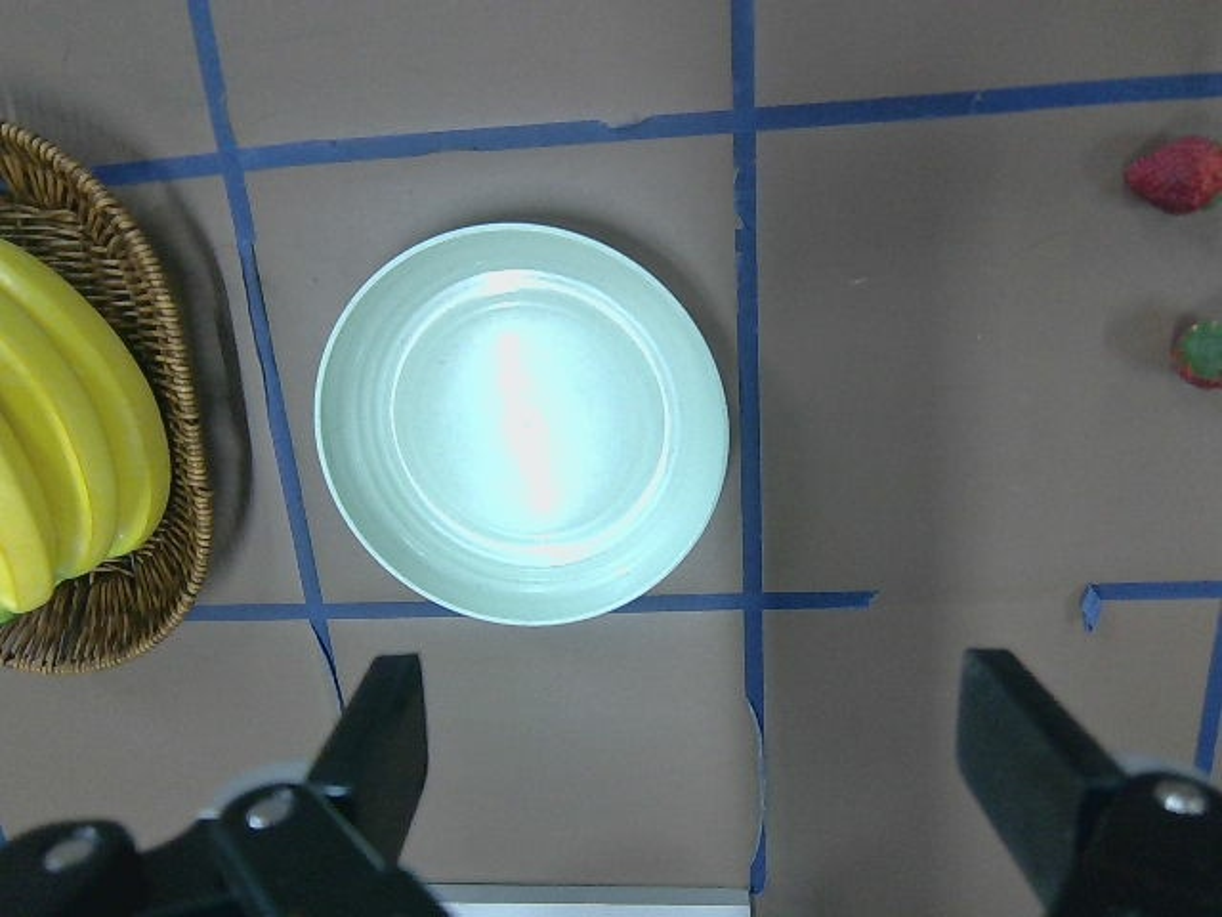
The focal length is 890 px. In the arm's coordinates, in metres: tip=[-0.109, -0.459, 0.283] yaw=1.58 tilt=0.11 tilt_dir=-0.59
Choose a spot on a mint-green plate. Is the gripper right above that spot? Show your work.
Mint-green plate: pixel (520, 423)
Spot straight below the gripper: (700, 370)
Error right in the image ≈ -0.087 m
Error up in the image ≈ -0.028 m
Image right, in the arm's axes = (cos(yaw), sin(yaw)) = (cos(1.58), sin(1.58)) = (-0.009, 1.000)
Image up, in the arm's axes = (-sin(yaw), cos(yaw)) = (-1.000, -0.009)
Move = error right × image right + error up × image up = -0.087 × (-0.009, 1.000) + (-0.028) × (-1.000, -0.009) = (0.029, -0.087) m
Target = tip + move = (-0.109, -0.459) + (0.029, -0.087) = (-0.080, -0.546) m
Length of the move = √(0.029² + (-0.087)²) = 0.092 m
Lined up (within 0.02 m)? 0.092 ≥ 0.02, so no
